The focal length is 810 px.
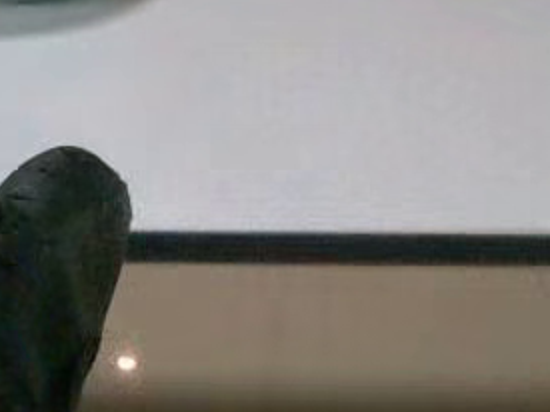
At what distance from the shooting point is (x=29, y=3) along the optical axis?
529 millimetres

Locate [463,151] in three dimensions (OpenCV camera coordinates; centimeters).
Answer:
(7.8, -2.3, 33.2)

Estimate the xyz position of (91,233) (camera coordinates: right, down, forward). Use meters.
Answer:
(-0.020, 0.003, 0.092)

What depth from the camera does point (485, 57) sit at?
412mm

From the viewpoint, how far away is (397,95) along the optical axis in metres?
0.379

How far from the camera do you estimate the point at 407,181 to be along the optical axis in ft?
1.034

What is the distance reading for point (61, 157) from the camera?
0.308 feet

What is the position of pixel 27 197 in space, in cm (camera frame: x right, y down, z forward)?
(-2.4, -0.1, 8.3)

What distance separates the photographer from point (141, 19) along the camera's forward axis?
0.492 meters

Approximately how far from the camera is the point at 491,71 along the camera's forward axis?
0.397 m

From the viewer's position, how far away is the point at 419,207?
30.0cm

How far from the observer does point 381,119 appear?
1.183 ft
